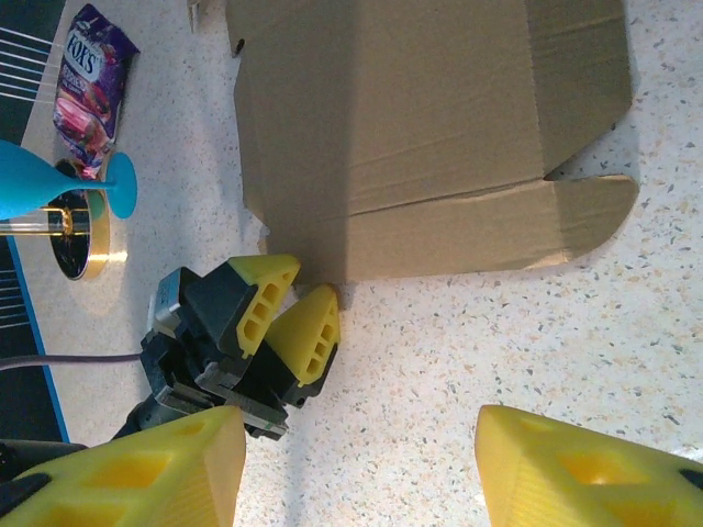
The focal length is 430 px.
Question: Camera distance of point x=403, y=107?
Answer: Around 25.1 cm.

Question: Let me know whether point x=101, y=303 is farther from the camera than 90 cm.
Answer: No.

Question: Point x=131, y=305: more than 20 cm from the lens or not?
Answer: Yes.

Question: does point x=524, y=302 exceed 50 cm in distance from the camera
Answer: No.

Question: Range to point x=439, y=58?
Answer: Around 23.4 cm.

Question: Depth to point x=468, y=187, please.
Answer: Around 23.1 cm.

